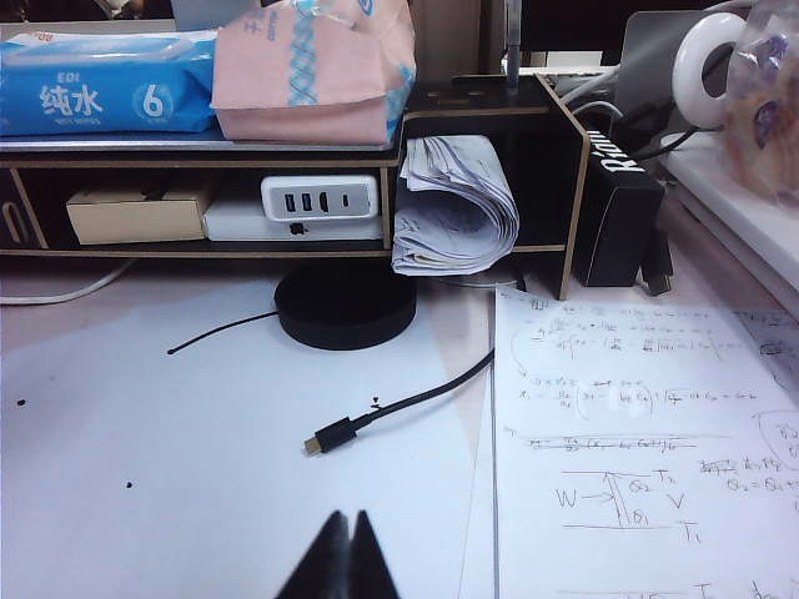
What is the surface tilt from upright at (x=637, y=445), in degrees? 90
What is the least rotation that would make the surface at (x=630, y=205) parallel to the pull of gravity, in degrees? 1
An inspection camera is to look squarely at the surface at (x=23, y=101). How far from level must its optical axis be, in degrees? 10
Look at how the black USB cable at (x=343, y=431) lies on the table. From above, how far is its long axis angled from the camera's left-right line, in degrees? 16
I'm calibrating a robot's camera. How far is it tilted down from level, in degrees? 32
